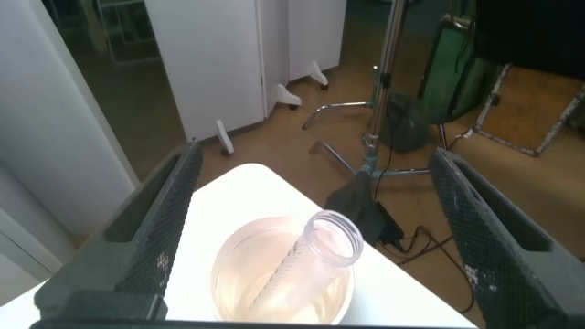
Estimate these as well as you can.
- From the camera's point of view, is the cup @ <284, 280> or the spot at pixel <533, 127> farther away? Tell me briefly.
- The spot at pixel <533, 127>, by depth.
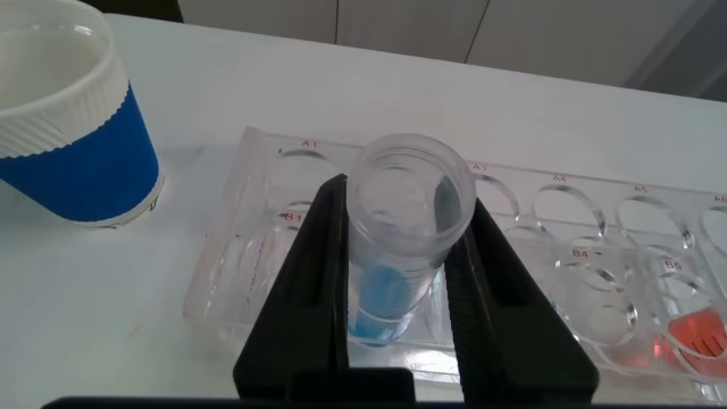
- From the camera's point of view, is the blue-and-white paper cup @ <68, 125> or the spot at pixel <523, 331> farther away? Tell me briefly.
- The blue-and-white paper cup @ <68, 125>, by depth.
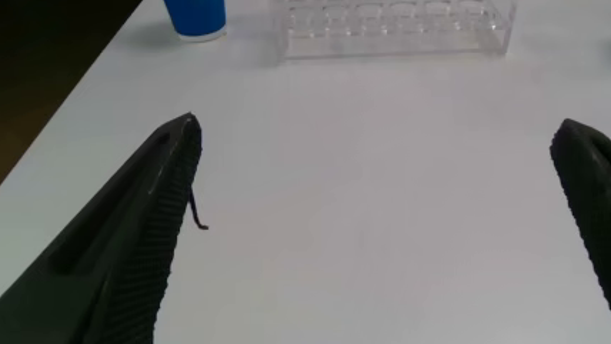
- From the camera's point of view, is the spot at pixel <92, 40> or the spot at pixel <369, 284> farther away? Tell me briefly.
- The spot at pixel <92, 40>, by depth.
